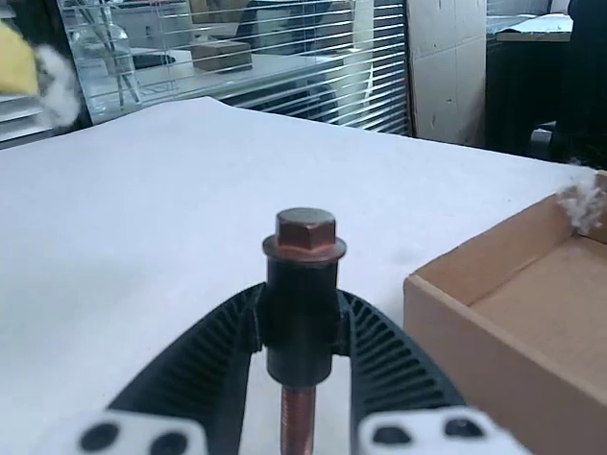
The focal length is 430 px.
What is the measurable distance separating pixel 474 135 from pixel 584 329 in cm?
100.2

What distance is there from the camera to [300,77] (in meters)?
0.94

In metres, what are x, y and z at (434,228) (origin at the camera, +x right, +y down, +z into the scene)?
(0.086, 0.001, 0.281)

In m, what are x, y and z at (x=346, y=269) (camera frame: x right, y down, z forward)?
(0.025, 0.025, 0.256)

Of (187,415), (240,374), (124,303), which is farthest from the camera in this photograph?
(124,303)

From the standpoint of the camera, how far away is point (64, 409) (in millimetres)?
185

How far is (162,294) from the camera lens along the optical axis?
0.25 meters

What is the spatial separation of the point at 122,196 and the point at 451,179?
282mm

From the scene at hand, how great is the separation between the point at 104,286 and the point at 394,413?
230 mm

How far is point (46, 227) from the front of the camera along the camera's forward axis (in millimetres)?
344

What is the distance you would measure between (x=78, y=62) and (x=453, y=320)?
668 mm

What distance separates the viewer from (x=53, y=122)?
60.9 centimetres

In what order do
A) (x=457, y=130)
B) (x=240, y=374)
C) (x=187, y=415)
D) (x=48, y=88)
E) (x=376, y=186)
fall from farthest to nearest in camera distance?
(x=457, y=130) → (x=48, y=88) → (x=376, y=186) → (x=240, y=374) → (x=187, y=415)

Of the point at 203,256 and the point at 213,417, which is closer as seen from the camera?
the point at 213,417

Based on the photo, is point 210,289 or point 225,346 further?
point 210,289

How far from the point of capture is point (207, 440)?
2.99 inches

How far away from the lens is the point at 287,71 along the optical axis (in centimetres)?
91.0

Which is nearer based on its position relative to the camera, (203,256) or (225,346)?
(225,346)

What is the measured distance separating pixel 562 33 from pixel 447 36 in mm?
295

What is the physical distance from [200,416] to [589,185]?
8.29 inches

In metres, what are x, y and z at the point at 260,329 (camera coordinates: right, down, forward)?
(-0.012, 0.028, 0.118)

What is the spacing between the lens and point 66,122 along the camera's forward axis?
2.021 feet

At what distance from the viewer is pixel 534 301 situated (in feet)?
0.65
